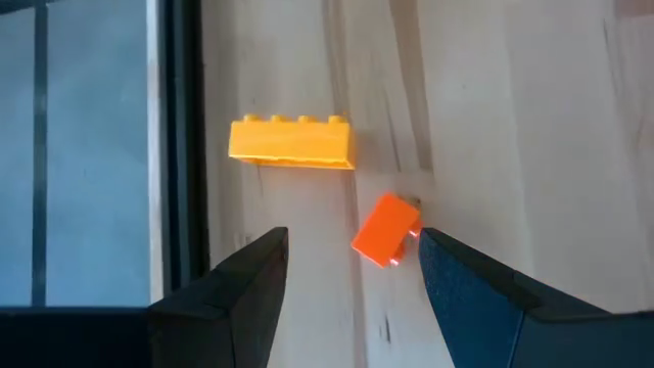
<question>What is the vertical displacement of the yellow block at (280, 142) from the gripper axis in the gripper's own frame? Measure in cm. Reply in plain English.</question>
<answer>In the eye-in-hand camera, the up/down gap between the gripper's aim and the yellow block at (280, 142) is 1.9 cm up.</answer>
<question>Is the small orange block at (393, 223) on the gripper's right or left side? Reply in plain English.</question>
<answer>For alignment with the small orange block at (393, 223), the direction of travel is right.</answer>
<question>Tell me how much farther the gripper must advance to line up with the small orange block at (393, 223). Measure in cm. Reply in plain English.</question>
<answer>The fingertips would draw level with the small orange block at (393, 223) after a forward move of 4.3 cm.</answer>
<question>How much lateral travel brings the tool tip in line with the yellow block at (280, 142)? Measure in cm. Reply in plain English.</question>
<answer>To line the gripper up with the yellow block at (280, 142), it needs to move 3.6 cm left.</answer>
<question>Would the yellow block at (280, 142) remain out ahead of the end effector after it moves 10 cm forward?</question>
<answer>no</answer>
